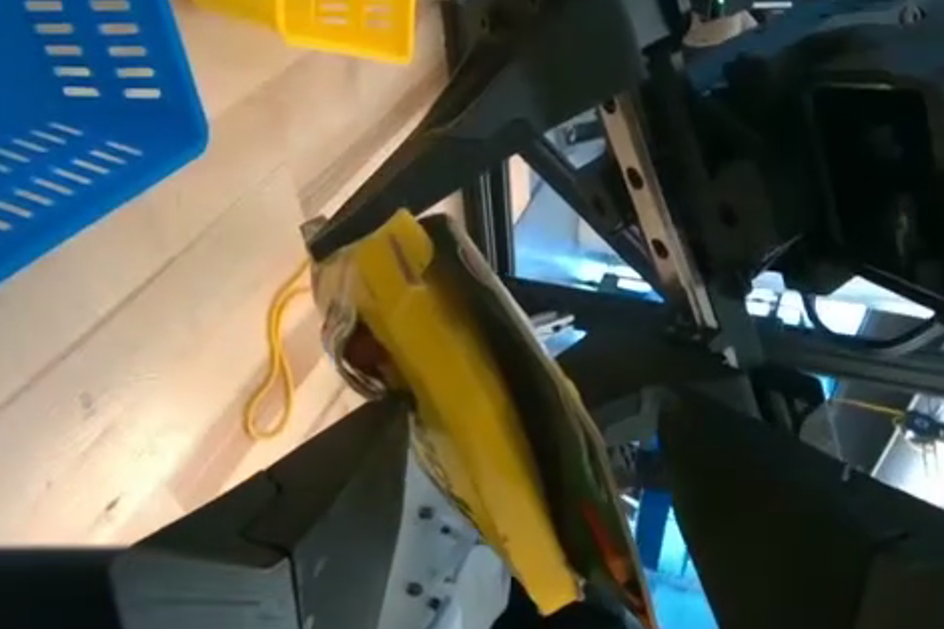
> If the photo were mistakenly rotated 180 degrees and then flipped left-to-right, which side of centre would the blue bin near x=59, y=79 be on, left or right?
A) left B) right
A
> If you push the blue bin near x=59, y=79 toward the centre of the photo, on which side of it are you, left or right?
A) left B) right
A
